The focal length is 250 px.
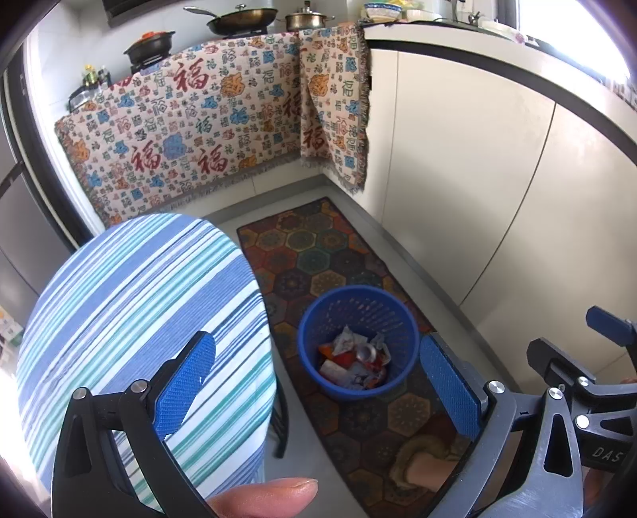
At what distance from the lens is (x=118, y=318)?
0.879 feet

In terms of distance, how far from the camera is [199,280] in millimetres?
312

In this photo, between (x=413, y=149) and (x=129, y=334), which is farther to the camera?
(x=413, y=149)

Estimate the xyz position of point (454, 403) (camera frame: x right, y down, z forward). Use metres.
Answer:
(0.052, 0.052, 0.070)

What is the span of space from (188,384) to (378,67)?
0.693m

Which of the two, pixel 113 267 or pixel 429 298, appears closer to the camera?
pixel 113 267

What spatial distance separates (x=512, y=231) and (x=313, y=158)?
28.25 inches

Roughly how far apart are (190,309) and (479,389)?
31.1 cm

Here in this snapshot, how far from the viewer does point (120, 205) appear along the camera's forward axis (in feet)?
2.138

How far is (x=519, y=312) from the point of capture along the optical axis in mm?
405

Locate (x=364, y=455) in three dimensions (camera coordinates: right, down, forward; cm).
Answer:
(11.9, 47.3, 46.3)

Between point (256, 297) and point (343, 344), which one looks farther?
point (343, 344)

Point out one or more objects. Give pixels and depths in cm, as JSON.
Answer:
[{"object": "patterned floor mat", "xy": [318, 247], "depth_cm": 95.2}, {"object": "printed blanket", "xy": [191, 127], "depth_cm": 62.2}, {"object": "striped-cloth stool", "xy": [139, 318], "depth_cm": 27.1}]

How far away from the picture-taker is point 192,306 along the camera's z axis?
286 mm

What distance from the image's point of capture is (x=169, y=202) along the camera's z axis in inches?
30.11

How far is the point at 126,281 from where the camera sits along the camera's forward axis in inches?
12.11

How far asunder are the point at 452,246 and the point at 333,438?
22.71 inches

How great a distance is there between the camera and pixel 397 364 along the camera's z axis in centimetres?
53.8
